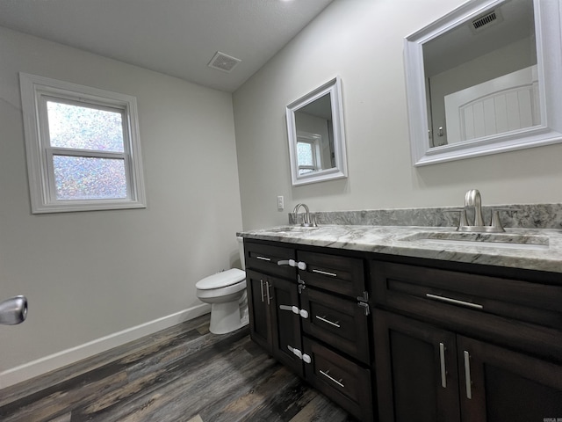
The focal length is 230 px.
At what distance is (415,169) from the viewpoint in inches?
50.5

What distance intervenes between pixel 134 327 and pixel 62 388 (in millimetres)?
557

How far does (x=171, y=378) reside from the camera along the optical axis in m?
1.49

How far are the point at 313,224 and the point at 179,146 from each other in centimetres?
157

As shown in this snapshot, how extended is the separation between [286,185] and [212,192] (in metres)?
0.90

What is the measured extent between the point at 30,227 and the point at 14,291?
44cm

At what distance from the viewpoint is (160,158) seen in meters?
2.20

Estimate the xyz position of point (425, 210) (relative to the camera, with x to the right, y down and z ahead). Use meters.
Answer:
(0.77, 0.00, 1.23)

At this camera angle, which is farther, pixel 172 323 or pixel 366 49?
pixel 172 323

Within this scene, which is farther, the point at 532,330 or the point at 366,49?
the point at 366,49

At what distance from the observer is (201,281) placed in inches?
78.2

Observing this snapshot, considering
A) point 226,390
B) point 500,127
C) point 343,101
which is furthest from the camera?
point 343,101

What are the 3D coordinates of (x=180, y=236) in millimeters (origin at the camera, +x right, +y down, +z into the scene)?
(-1008, 260, 2311)

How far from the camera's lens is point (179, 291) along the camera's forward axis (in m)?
2.28

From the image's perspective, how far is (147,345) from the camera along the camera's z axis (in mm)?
1896

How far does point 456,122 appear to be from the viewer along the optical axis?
115 cm

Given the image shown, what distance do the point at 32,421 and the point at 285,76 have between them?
2.82 m

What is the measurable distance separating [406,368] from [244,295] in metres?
1.68

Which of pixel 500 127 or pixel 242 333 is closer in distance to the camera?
pixel 500 127

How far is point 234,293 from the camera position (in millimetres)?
1930

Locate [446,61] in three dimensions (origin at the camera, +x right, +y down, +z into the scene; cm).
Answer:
(83, -75, 116)

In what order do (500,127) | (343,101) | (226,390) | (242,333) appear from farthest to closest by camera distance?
(242,333) → (343,101) → (226,390) → (500,127)

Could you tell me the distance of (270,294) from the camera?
1463 millimetres
